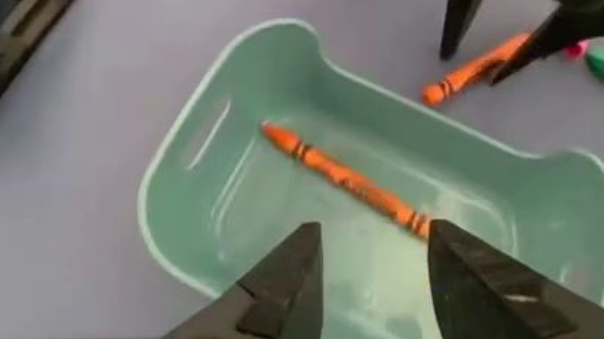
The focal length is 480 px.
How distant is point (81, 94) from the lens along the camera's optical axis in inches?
9.37

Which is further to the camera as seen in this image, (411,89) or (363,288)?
(411,89)

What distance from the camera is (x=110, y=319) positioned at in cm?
20.5

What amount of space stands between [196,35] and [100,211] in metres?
0.10

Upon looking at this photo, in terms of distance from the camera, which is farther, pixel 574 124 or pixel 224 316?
pixel 574 124

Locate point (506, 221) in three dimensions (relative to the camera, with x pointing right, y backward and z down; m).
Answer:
(0.095, -0.216, 0.024)

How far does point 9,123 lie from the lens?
0.764 feet

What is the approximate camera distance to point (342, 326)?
7.85 inches

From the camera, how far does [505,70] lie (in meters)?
0.23

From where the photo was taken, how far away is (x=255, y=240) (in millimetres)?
212

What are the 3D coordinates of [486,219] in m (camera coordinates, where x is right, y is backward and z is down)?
(0.086, -0.217, 0.023)

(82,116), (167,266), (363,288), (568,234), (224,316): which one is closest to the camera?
(224,316)

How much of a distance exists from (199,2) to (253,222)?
0.406 feet

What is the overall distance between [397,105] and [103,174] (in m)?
0.14

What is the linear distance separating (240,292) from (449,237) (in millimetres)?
43

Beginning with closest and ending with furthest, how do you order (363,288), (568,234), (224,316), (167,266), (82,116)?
(224,316) → (167,266) → (568,234) → (363,288) → (82,116)

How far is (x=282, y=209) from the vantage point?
0.22m

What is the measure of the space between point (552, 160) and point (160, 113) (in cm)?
17.6

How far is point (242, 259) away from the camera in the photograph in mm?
209

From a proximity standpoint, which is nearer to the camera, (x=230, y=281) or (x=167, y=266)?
(x=167, y=266)

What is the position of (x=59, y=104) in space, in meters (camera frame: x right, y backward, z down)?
(-0.117, -0.236, -0.031)

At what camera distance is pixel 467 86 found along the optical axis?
0.24 m

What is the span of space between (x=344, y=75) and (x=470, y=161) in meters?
0.07
